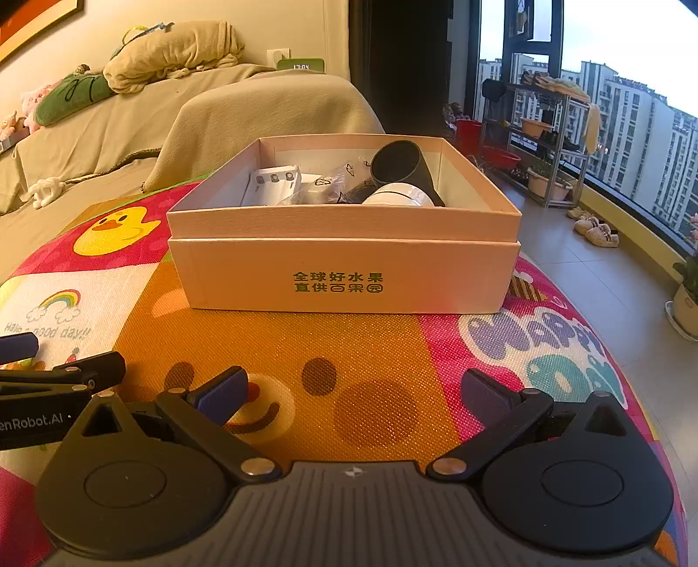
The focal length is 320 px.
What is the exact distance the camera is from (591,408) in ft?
0.220

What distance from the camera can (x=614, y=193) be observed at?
1.511 metres

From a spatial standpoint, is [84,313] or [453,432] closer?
[453,432]

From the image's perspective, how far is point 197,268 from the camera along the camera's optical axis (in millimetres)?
171

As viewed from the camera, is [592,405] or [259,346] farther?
[259,346]

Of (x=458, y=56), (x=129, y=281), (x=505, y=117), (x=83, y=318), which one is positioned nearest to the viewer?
(x=83, y=318)

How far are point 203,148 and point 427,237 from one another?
381 mm

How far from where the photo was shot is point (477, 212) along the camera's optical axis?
0.150 m

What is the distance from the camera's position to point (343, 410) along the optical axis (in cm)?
14.1

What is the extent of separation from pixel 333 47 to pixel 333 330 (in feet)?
2.490

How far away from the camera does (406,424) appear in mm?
135

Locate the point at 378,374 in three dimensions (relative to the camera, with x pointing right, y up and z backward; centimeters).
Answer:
(1.2, -4.0, -15.7)

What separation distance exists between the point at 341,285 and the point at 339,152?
19.2 cm

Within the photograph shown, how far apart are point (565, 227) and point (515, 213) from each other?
1824 millimetres

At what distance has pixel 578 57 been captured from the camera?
4.783 ft

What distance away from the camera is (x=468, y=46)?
2.555 metres

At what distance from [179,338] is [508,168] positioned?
2558mm

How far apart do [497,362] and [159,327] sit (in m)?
0.202

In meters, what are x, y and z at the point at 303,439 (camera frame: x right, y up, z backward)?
(-0.022, -0.063, -0.129)

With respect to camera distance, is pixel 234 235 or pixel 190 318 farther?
pixel 190 318

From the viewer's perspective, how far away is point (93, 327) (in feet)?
0.574

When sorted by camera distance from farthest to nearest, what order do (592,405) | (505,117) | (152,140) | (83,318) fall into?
(505,117), (152,140), (83,318), (592,405)

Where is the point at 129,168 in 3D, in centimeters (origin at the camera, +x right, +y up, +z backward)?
(-67.7, 37.7, -75.8)
